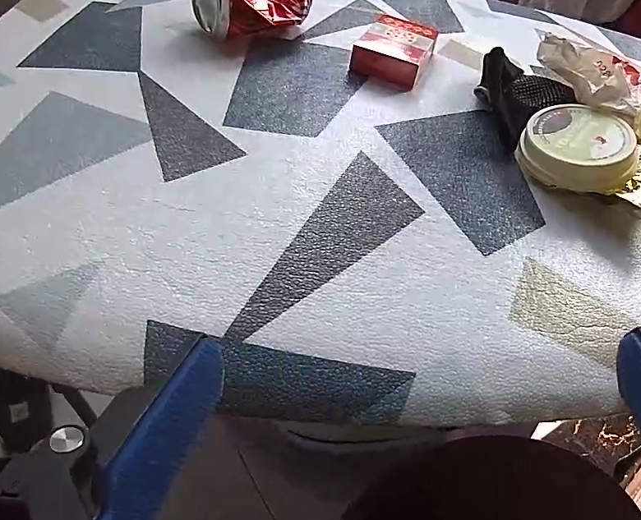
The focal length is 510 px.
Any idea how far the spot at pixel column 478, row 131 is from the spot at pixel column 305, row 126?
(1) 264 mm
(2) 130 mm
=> 2
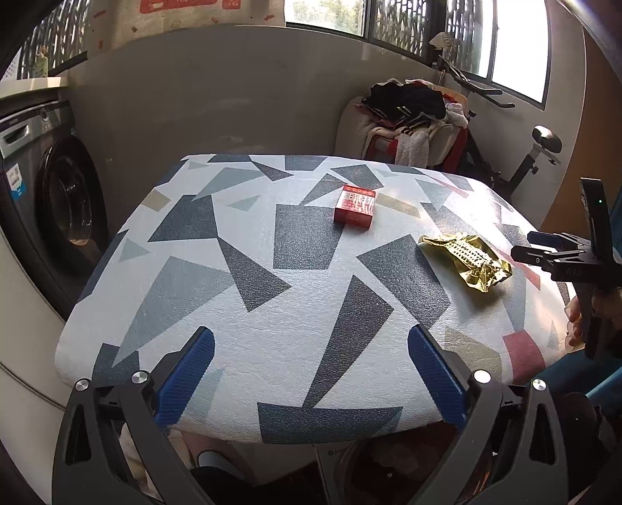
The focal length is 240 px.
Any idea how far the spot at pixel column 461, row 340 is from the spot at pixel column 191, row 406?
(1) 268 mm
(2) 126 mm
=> 1
